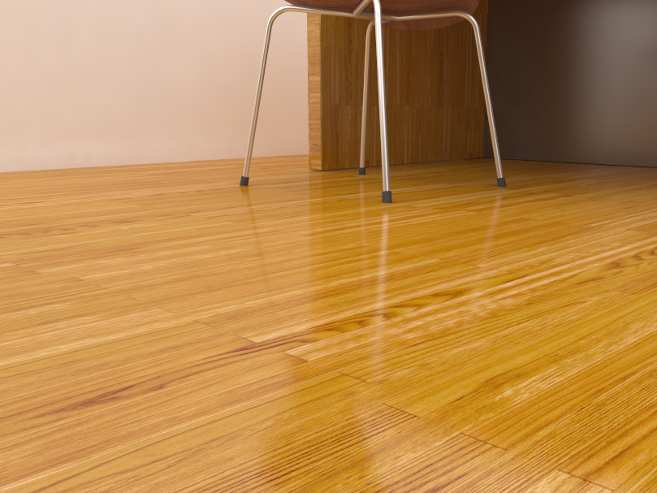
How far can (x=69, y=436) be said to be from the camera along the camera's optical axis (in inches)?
14.3

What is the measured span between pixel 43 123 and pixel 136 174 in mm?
336

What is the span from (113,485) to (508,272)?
1.59ft

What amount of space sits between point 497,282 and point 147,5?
175cm

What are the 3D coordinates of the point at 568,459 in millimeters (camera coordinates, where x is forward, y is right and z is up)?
(329, 111, -99)

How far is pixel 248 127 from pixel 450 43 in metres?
0.71

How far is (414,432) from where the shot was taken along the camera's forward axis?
1.18 feet

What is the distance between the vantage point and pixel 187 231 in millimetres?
962

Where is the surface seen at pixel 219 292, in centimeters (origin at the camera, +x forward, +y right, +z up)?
(64, -10, -4)

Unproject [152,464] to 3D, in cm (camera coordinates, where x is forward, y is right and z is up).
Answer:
(33, -8, -10)

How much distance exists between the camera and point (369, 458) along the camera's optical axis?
333 mm

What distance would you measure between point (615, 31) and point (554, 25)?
194 mm

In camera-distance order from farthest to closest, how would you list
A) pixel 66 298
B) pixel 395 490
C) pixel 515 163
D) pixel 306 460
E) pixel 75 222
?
pixel 515 163 → pixel 75 222 → pixel 66 298 → pixel 306 460 → pixel 395 490

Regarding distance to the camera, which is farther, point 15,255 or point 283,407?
point 15,255

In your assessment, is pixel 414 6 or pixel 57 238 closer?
pixel 57 238

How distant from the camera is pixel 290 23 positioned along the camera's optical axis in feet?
8.11

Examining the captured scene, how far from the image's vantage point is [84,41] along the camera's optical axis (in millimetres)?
1994

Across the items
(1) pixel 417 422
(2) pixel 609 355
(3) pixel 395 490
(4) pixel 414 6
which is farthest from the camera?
(4) pixel 414 6

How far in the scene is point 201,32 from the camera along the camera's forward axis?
7.35 feet

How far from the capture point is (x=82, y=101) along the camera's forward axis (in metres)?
2.01

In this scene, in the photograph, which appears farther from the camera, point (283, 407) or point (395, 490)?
point (283, 407)

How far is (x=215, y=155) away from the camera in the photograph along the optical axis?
233 centimetres

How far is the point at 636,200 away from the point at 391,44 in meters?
0.95
